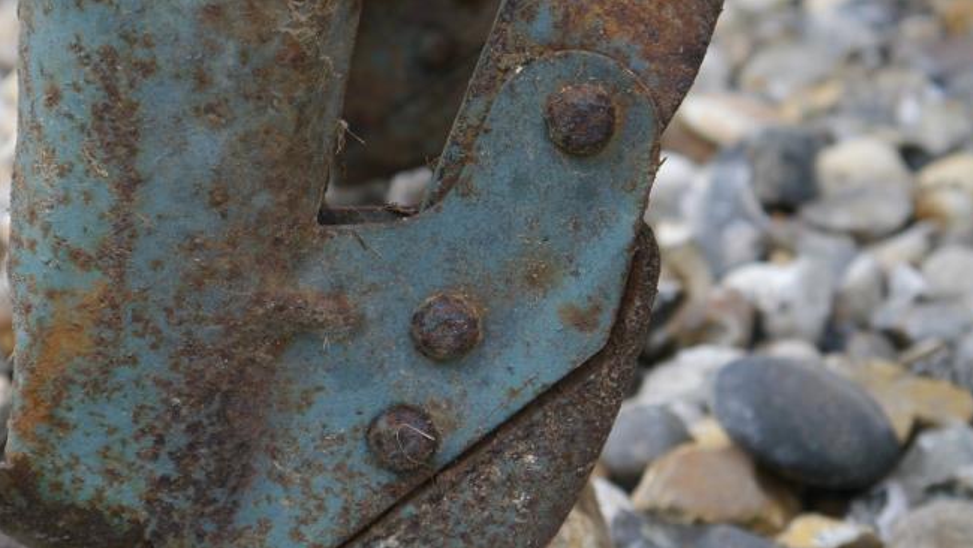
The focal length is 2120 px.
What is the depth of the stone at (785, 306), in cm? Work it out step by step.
Endpoints: (723, 282), (834, 282)
True span: about 3.4 cm
Apparent span = 834 - 723 = 111 px
Depth = focal length * true span / apparent span = 2120 * 3.4 / 111 = 64.9 cm
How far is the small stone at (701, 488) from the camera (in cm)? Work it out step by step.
Endpoints: (634, 489), (791, 515)
True span: about 4.1 cm
Apparent span = sqrt((791 - 634)^2 + (515 - 489)^2) = 159 px
Depth = focal length * true span / apparent span = 2120 * 4.1 / 159 = 54.7 cm
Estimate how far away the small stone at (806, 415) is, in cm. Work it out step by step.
Endpoints: (719, 370), (890, 472)
True span: about 6.3 cm
Apparent span = sqrt((890 - 719)^2 + (472 - 370)^2) = 199 px
Depth = focal length * true span / apparent span = 2120 * 6.3 / 199 = 67.1 cm
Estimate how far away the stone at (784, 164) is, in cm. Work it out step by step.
Endpoints: (784, 126), (784, 212)
True span: about 3.7 cm
Apparent span = 212 - 126 = 86 px
Depth = focal length * true span / apparent span = 2120 * 3.7 / 86 = 91.2 cm
